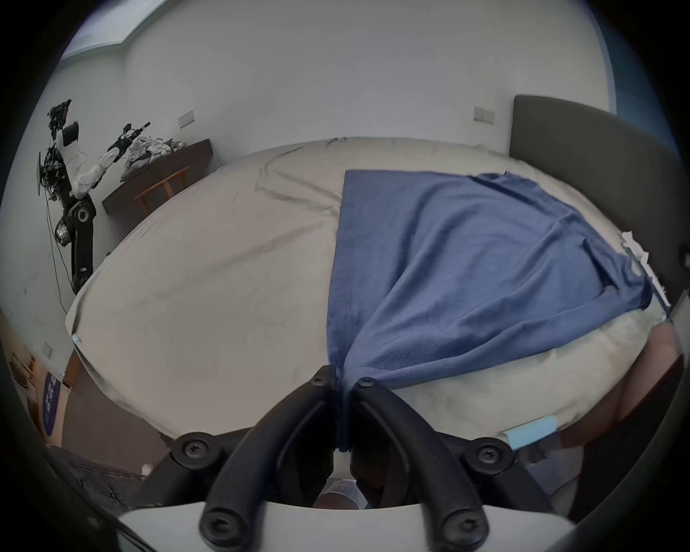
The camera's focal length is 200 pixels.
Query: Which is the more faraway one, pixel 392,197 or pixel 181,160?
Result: pixel 181,160
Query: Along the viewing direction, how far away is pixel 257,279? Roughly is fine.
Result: 9 inches
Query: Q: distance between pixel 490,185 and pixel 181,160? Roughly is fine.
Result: 63 inches
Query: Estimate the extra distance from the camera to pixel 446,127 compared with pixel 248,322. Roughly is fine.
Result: 33 inches
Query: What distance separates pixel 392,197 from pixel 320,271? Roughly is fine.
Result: 8 inches
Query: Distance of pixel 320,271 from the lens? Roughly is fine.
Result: 9 inches
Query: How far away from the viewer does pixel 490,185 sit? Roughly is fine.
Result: 16 inches
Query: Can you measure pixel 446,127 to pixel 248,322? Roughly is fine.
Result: 61 inches
